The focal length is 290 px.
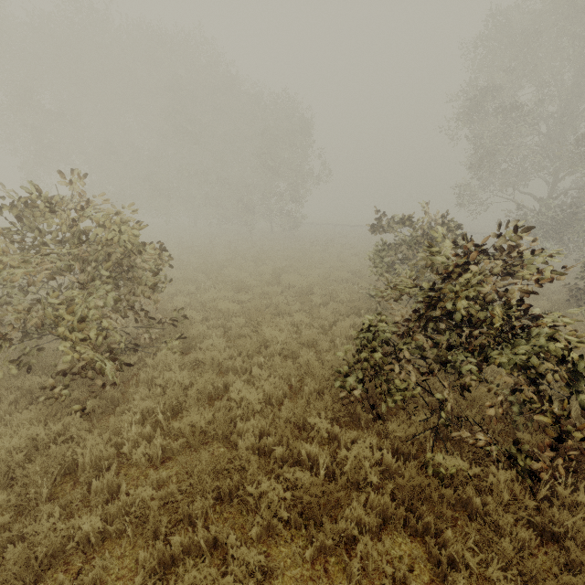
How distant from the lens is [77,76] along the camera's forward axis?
2333cm

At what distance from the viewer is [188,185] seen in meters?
29.6

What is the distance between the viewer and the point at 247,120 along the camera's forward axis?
25172 mm

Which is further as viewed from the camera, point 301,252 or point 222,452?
point 301,252

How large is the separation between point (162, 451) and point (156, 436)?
0.23 m

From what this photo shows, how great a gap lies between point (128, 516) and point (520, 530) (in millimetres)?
4591

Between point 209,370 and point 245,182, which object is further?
point 245,182

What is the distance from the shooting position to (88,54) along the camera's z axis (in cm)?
2352

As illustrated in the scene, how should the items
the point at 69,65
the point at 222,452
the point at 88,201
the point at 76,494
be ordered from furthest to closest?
the point at 69,65, the point at 88,201, the point at 222,452, the point at 76,494

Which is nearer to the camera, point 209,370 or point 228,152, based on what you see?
point 209,370

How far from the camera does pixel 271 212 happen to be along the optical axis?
2839 cm

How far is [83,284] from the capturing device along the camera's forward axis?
5094 mm

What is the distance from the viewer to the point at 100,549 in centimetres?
323

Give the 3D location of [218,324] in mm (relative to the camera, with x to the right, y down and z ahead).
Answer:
(-2127, 927, 8352)

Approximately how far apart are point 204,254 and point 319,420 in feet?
45.4

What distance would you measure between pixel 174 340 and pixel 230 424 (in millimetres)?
2942

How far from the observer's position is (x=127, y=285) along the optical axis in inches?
227

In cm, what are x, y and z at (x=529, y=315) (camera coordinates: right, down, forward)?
(327, 32, 403)

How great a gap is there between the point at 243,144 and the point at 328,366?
82.6 ft

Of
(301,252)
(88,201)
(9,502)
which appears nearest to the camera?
(9,502)

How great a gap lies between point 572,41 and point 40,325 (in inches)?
1019

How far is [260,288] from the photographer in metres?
11.5

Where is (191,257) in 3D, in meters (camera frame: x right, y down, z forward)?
(-5.55, -1.93, 16.06)
